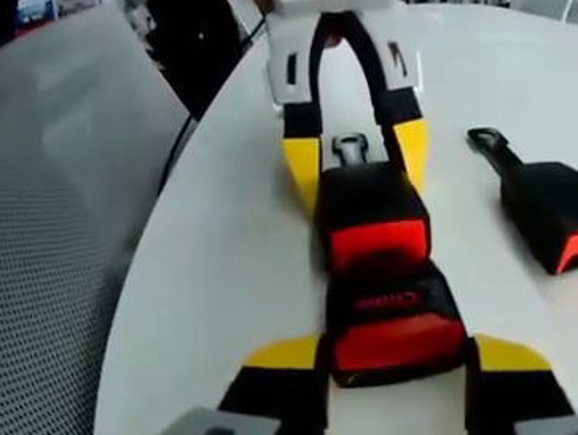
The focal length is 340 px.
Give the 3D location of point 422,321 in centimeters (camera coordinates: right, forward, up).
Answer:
(4.2, 10.0, -3.5)

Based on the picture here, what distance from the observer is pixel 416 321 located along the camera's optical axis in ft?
0.331

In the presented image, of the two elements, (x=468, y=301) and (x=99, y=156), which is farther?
(x=99, y=156)

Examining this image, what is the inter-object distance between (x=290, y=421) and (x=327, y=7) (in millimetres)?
193

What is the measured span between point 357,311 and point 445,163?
0.153 metres

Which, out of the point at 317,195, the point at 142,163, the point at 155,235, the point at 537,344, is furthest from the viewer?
the point at 142,163

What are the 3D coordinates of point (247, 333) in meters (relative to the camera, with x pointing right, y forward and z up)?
(-0.021, 0.147, -0.052)

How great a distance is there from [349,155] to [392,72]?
0.237 ft

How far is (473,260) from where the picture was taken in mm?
147

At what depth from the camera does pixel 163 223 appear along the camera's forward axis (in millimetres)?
230

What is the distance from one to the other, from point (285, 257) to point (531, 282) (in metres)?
0.125

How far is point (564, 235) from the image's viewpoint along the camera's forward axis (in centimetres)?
10.7

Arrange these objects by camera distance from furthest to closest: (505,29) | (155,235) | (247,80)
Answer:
(505,29), (247,80), (155,235)

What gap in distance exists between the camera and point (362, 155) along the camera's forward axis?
0.778 feet

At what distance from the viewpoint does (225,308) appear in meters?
0.161

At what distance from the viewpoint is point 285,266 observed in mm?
174

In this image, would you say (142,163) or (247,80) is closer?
(142,163)

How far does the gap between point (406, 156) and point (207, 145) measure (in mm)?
203

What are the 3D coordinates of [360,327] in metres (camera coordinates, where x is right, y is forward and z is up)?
(0.022, 0.105, -0.036)

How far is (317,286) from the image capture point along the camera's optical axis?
16.0cm

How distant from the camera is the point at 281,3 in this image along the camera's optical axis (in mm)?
160

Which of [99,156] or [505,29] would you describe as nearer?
[99,156]

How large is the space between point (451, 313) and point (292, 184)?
0.153m
